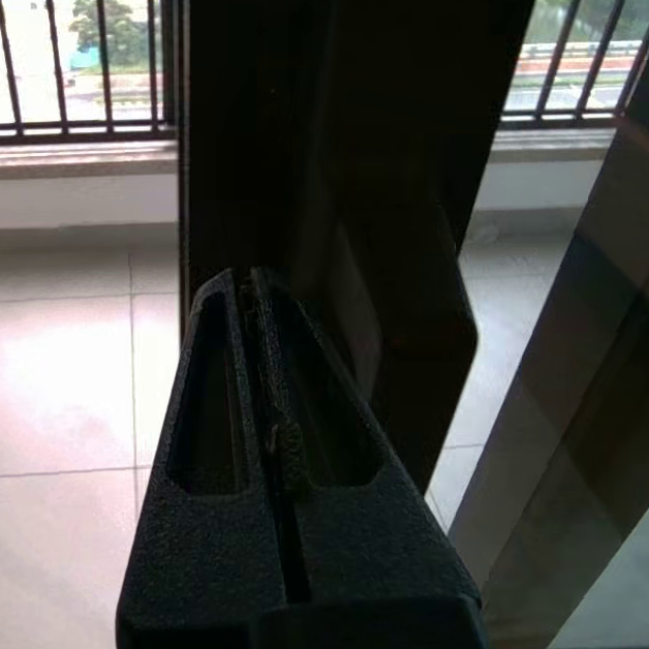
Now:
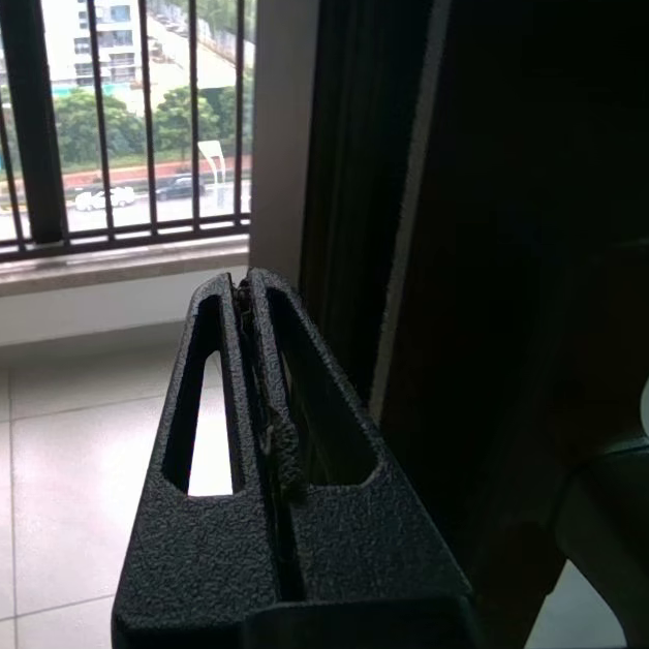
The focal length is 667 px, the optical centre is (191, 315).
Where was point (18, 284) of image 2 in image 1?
[147, 164]
